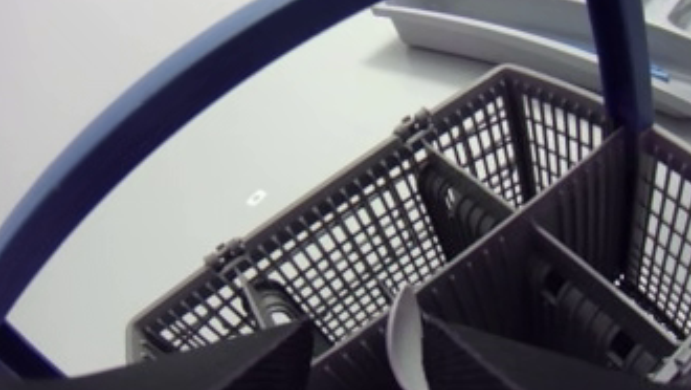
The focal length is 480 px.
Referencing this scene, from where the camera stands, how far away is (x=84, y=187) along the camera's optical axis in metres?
0.08

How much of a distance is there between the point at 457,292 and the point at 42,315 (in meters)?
0.49

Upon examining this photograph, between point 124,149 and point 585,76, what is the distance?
0.35m

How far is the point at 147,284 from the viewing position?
40.4cm

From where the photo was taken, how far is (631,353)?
0.445ft

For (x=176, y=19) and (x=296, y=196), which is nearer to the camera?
(x=296, y=196)

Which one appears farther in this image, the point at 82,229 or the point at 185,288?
the point at 82,229

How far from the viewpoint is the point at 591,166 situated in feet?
0.53

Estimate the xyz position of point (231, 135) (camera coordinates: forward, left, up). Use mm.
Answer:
(528, 130, 68)

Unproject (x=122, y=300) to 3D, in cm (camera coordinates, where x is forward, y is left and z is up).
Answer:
(40.2, 20.9, -9.7)

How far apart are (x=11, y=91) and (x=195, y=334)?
470 mm

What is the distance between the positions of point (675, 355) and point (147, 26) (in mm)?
646

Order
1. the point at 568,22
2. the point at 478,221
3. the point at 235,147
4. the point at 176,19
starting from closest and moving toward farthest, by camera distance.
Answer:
the point at 478,221 < the point at 568,22 < the point at 235,147 < the point at 176,19

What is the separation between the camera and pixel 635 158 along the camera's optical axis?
6.40 inches

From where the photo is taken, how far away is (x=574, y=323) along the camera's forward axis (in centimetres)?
15.4

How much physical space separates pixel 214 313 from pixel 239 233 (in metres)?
0.20

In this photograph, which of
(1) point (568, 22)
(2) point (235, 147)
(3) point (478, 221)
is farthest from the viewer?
(2) point (235, 147)

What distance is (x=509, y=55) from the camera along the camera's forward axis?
39.1 cm

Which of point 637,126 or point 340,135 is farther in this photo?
point 340,135

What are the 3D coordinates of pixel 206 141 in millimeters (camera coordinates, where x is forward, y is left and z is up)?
(544, 165, 64)

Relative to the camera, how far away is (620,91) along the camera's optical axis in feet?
0.49

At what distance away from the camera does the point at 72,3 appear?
488 millimetres

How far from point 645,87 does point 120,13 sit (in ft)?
1.95
